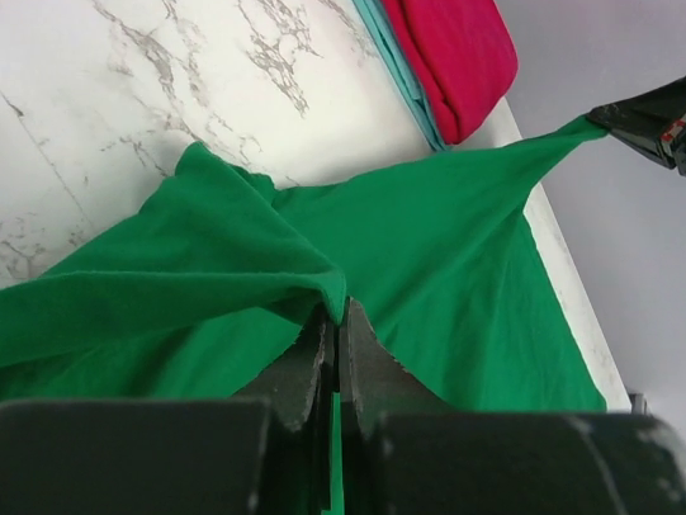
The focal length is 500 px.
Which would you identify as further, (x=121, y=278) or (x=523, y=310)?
(x=523, y=310)

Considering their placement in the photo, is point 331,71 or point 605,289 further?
point 605,289

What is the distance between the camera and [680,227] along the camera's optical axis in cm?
62.9

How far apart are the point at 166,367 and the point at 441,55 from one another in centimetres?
31.4

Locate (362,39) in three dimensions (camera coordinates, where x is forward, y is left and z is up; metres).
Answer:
(0.367, -0.014, 0.162)

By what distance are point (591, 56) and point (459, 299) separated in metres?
0.400

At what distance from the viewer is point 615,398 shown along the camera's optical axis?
0.657m

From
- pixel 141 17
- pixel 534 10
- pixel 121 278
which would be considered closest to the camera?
pixel 121 278

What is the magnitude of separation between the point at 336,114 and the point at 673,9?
1.484 feet

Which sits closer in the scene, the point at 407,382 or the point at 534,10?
the point at 407,382

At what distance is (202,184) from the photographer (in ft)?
0.668

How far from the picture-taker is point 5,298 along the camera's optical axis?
0.143 metres

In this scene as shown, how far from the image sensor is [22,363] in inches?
6.07

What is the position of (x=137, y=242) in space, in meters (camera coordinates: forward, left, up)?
(0.186, 0.077, 0.006)

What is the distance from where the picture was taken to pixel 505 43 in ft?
1.658

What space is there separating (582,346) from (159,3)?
57.1cm

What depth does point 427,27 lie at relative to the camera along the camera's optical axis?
1.232 feet

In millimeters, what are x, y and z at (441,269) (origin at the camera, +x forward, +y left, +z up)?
(343, -68, -8)

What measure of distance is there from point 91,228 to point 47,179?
0.075 ft

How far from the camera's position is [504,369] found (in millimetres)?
414

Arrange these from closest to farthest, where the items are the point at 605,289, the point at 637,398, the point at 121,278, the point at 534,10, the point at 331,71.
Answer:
1. the point at 121,278
2. the point at 331,71
3. the point at 534,10
4. the point at 605,289
5. the point at 637,398

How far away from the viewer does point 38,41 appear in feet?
0.610

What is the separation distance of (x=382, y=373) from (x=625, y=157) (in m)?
0.651
